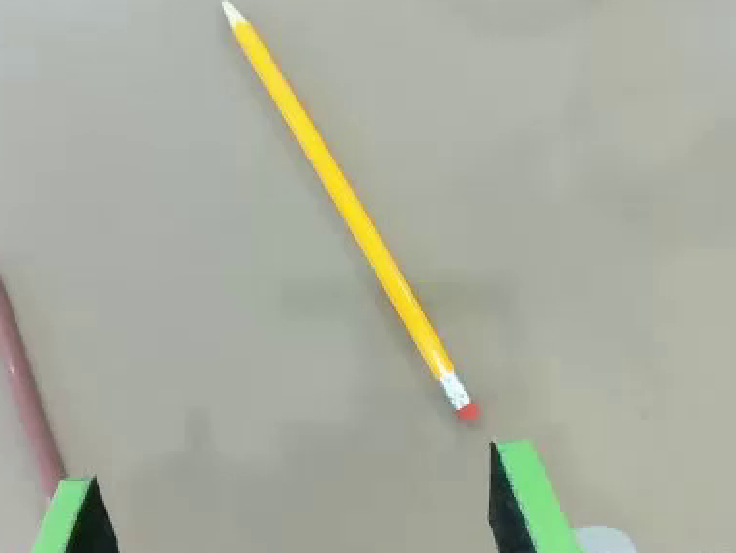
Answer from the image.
Q1. How far back from the lens is the spot at 431,482? Give it in centimetres.
A1. It's about 24.5 cm away.

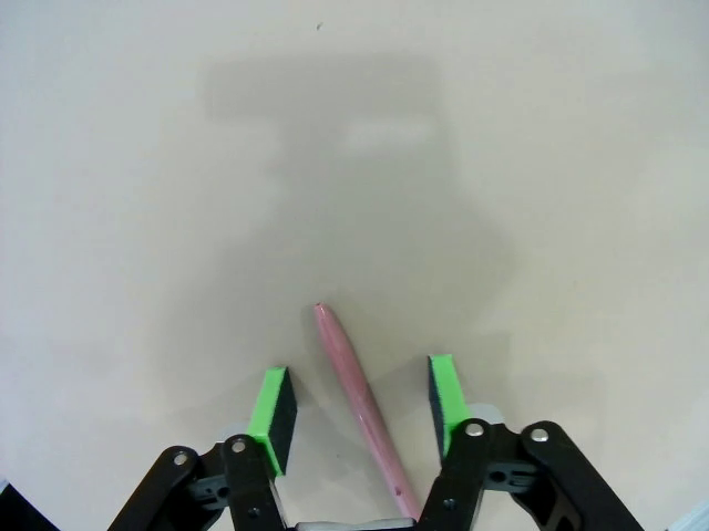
Q2. How far back from the lens is the spot at 525,381? Give it in centimetres.
A2. It's about 16.2 cm away.

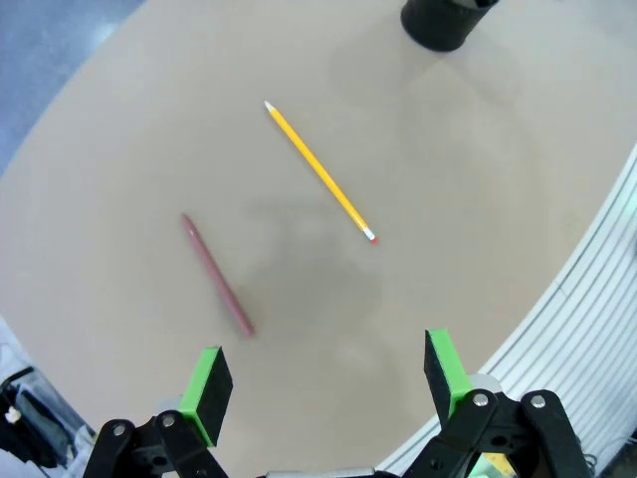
Q3. How far back from the lens is the spot at 520,74? Give it in centimetres.
A3. It's about 36.4 cm away.

